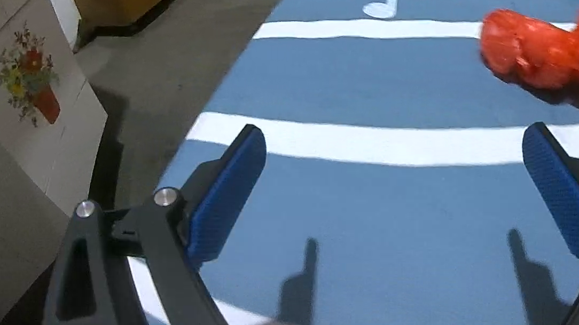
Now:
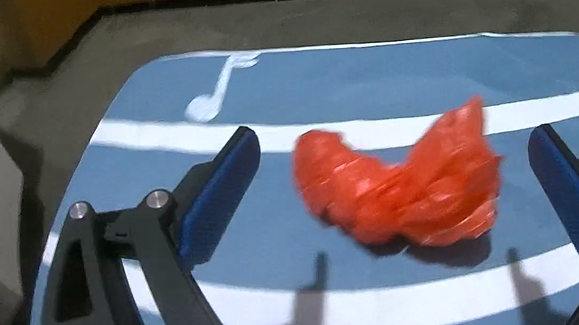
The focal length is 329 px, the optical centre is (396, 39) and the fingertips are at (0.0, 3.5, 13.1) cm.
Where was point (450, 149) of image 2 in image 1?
out of view
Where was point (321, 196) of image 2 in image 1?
[512, 51]
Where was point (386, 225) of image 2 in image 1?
[567, 63]
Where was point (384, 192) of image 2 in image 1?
[564, 38]
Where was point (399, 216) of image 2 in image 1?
[576, 55]
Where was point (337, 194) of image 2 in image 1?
[528, 44]
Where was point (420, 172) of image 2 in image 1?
out of view
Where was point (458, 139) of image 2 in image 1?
out of view
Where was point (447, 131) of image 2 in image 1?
out of view
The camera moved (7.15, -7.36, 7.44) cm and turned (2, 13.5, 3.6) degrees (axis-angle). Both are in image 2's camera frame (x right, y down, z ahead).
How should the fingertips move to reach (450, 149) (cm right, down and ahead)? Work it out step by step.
Same point in image 1: out of view, so can't triangulate
Depth ≈ 13.8 cm
Right of the camera ≈ 2.4 cm
Down from the camera ≈ 4.8 cm
From the fingertips = (right, down, depth) - fingertips = (2.4, 4.8, 13.8) - (0.0, 3.5, 13.1) = (2.4, 1.3, 0.7) cm
Would the fingertips close on that exact spot? maybe
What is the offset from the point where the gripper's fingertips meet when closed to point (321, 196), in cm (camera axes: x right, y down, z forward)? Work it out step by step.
Same point in image 1: (512, 51)
Lens distortion: too large to triangulate
Depth ≈ 16.4 cm
Right of the camera ≈ -4.1 cm
Down from the camera ≈ 8.7 cm
From the fingertips = (right, down, depth) - fingertips = (-4.1, 8.7, 16.4) - (0.0, 3.5, 13.1) = (-4.1, 5.2, 3.3) cm
Would the fingertips close on that exact spot? no
